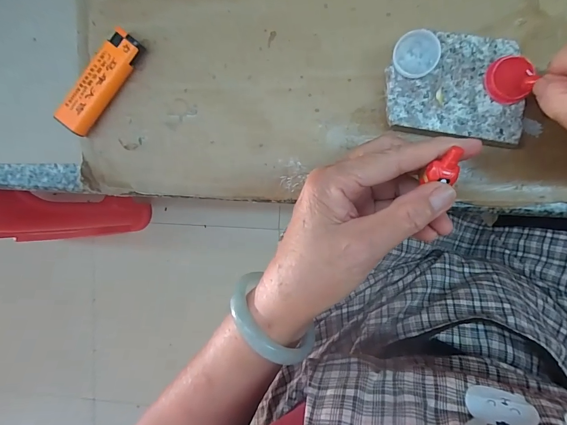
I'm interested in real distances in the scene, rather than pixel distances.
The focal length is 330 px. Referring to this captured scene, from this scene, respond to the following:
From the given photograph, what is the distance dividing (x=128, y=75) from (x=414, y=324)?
0.305 meters

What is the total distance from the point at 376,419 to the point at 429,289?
0.563 ft

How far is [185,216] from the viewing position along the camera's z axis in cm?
107.3

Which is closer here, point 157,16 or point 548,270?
point 157,16

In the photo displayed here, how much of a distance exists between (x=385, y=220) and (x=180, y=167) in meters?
0.155

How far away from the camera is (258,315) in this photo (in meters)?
0.196

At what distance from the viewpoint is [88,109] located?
0.779ft

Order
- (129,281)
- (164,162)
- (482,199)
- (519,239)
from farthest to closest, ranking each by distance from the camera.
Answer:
(129,281) > (519,239) > (164,162) > (482,199)

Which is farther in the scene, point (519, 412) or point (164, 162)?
point (164, 162)

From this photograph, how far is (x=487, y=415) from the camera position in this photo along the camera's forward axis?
166 mm

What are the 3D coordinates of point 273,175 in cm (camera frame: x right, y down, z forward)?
(-0.7, -2.7, 23.7)

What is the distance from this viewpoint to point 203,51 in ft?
0.779

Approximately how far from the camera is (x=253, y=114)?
0.781 feet

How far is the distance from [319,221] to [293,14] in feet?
0.503

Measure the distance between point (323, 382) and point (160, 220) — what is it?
98.8 centimetres

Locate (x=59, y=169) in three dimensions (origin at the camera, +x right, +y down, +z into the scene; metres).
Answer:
(-0.180, -0.035, 0.268)

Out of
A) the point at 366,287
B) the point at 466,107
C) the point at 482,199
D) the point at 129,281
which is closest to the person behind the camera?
the point at 466,107

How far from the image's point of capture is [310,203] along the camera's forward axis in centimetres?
17.7

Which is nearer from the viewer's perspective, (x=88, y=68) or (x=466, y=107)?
(x=466, y=107)

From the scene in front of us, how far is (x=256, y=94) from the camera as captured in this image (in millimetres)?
236

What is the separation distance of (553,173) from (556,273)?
7.05 inches

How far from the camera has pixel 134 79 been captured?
242 millimetres

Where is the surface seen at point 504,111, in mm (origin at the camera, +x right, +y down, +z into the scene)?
(136, -62, 198)
